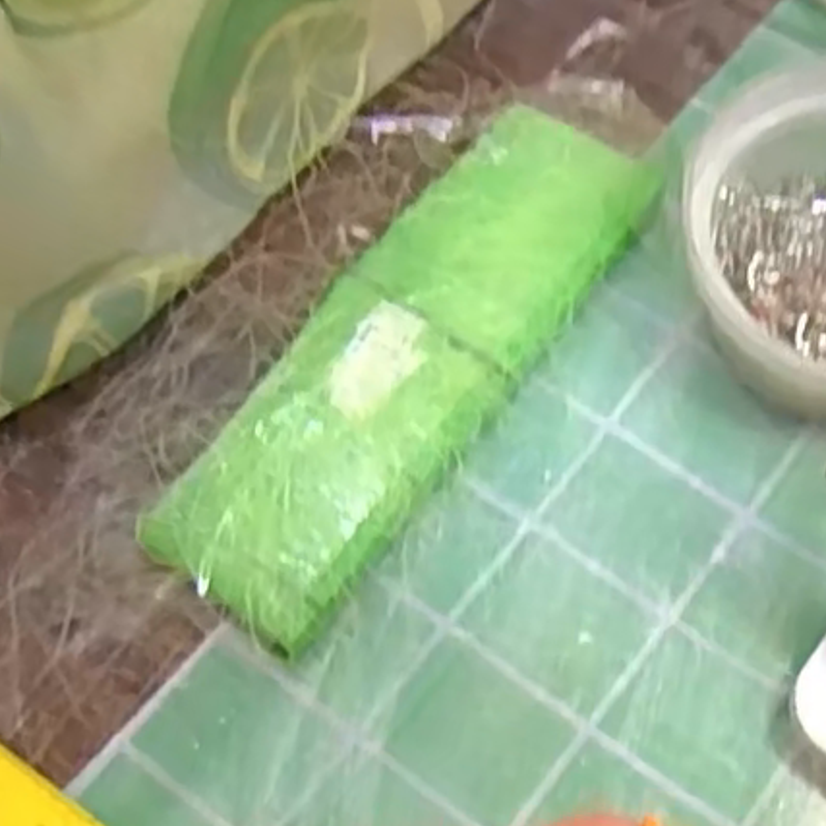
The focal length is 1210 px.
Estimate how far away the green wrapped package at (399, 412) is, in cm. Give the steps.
Endpoints: (591, 136), (210, 598)
Real size ≈ 17.3 cm
Apparent size = √((591 - 210)² + (598 - 136)²) = 599 px
Depth = focal length × real size / apparent size = 1210 × 17.3 / 599 = 34.9 cm
